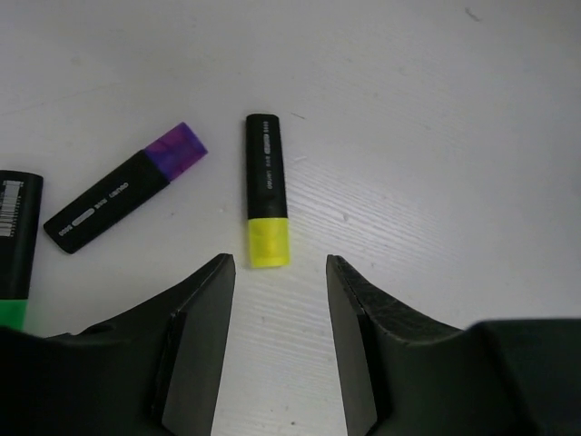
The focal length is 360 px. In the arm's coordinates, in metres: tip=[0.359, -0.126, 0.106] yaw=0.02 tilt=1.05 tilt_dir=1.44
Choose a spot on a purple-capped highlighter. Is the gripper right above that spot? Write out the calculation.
Purple-capped highlighter: pixel (146, 173)
Spot straight below the gripper: (250, 265)
Gap right in the picture ~ -0.066 m
Gap up in the picture ~ 0.056 m
Picture right, in the arm's axes = (cos(yaw), sin(yaw)) = (cos(0.02), sin(0.02)) = (1.000, 0.020)
Picture up, in the arm's axes = (-sin(yaw), cos(yaw)) = (-0.020, 1.000)
Move = gap right * picture right + gap up * picture up = -0.066 * (1.000, 0.020) + 0.056 * (-0.020, 1.000) = (-0.067, 0.055) m
Goal = tip + move = (0.359, -0.126) + (-0.067, 0.055) = (0.292, -0.071) m
Distance to move = sqrt((-0.067)**2 + 0.055**2) = 0.087 m
Lined up (within 0.02 m)? 0.087 >= 0.02, so no
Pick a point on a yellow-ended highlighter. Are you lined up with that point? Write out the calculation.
Yellow-ended highlighter: pixel (265, 167)
Spot straight below the gripper: (250, 265)
Gap right in the picture ~ 0.008 m
Gap up in the picture ~ 0.065 m
Picture right, in the arm's axes = (cos(yaw), sin(yaw)) = (cos(0.02), sin(0.02)) = (1.000, 0.020)
Picture up, in the arm's axes = (-sin(yaw), cos(yaw)) = (-0.020, 1.000)
Move = gap right * picture right + gap up * picture up = 0.008 * (1.000, 0.020) + 0.065 * (-0.020, 1.000) = (0.007, 0.065) m
Goal = tip + move = (0.359, -0.126) + (0.007, 0.065) = (0.366, -0.061) m
Distance to move = sqrt(0.007**2 + 0.065**2) = 0.065 m
Lined up (within 0.02 m)? 0.065 >= 0.02, so no
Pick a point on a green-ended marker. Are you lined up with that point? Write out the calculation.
Green-ended marker: pixel (21, 188)
Spot straight below the gripper: (250, 265)
Gap right in the picture ~ -0.134 m
Gap up in the picture ~ 0.044 m
Picture right, in the arm's axes = (cos(yaw), sin(yaw)) = (cos(0.02), sin(0.02)) = (1.000, 0.020)
Picture up, in the arm's axes = (-sin(yaw), cos(yaw)) = (-0.020, 1.000)
Move = gap right * picture right + gap up * picture up = -0.134 * (1.000, 0.020) + 0.044 * (-0.020, 1.000) = (-0.135, 0.041) m
Goal = tip + move = (0.359, -0.126) + (-0.135, 0.041) = (0.224, -0.085) m
Distance to move = sqrt((-0.135)**2 + 0.041**2) = 0.141 m
Lined up (within 0.02 m)? 0.141 >= 0.02, so no
